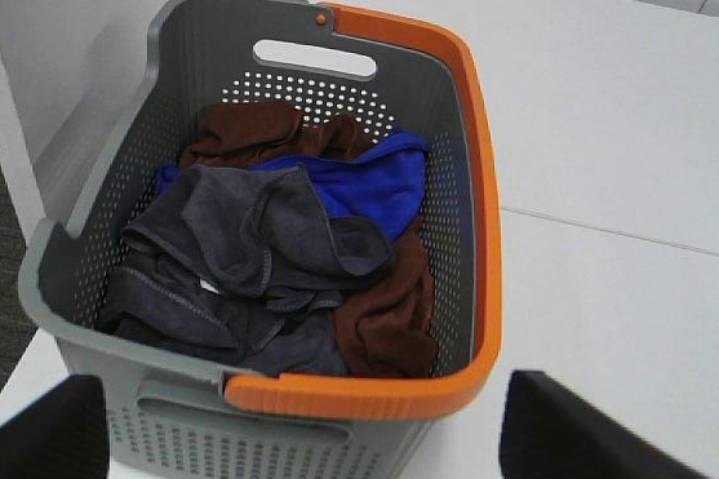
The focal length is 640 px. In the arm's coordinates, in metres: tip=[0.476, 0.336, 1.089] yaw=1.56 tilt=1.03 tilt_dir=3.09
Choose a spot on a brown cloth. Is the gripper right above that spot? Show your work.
Brown cloth: pixel (389, 319)
Spot straight below the gripper: below the picture
Offset right in the picture ≈ 0.089 m
Offset up in the picture ≈ 0.189 m
Picture right, in the arm's axes = (cos(yaw), sin(yaw)) = (cos(1.56), sin(1.56)) = (0.011, 1.000)
Picture up, in the arm's axes = (-sin(yaw), cos(yaw)) = (-1.000, 0.011)
Move = offset right * picture right + offset up * picture up = 0.089 * (0.011, 1.000) + 0.189 * (-1.000, 0.011) = (-0.188, 0.091) m
New position = tip + move = (0.476, 0.336) + (-0.188, 0.091) = (0.288, 0.427) m
Distance to move = sqrt((-0.188)^2 + 0.091^2) = 0.209 m
Lined up (within 0.02 m)? 0.209 >= 0.02, so no
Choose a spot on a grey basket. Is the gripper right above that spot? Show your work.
Grey basket: pixel (279, 455)
Spot straight below the gripper: below the picture
Offset right in the picture ≈ 0.015 m
Offset up in the picture ≈ 0.093 m
Picture right, in the arm's axes = (cos(yaw), sin(yaw)) = (cos(1.56), sin(1.56)) = (0.011, 1.000)
Picture up, in the arm's axes = (-sin(yaw), cos(yaw)) = (-1.000, 0.011)
Move = offset right * picture right + offset up * picture up = 0.015 * (0.011, 1.000) + 0.093 * (-1.000, 0.011) = (-0.093, 0.016) m
New position = tip + move = (0.476, 0.336) + (-0.093, 0.016) = (0.383, 0.352) m
Distance to move = sqrt((-0.093)^2 + 0.016^2) = 0.094 m
Lined up (within 0.02 m)? 0.094 >= 0.02, so no
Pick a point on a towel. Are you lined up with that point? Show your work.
Towel: pixel (240, 245)
Spot straight below the gripper: below the picture
Offset right in the picture ≈ -0.020 m
Offset up in the picture ≈ 0.263 m
Picture right, in the arm's axes = (cos(yaw), sin(yaw)) = (cos(1.56), sin(1.56)) = (0.011, 1.000)
Picture up, in the arm's axes = (-sin(yaw), cos(yaw)) = (-1.000, 0.011)
Move = offset right * picture right + offset up * picture up = -0.020 * (0.011, 1.000) + 0.263 * (-1.000, 0.011) = (-0.263, -0.017) m
New position = tip + move = (0.476, 0.336) + (-0.263, -0.017) = (0.213, 0.319) m
Distance to move = sqrt((-0.263)^2 + (-0.017)^2) = 0.264 m
Lined up (within 0.02 m)? 0.264 >= 0.02, so no
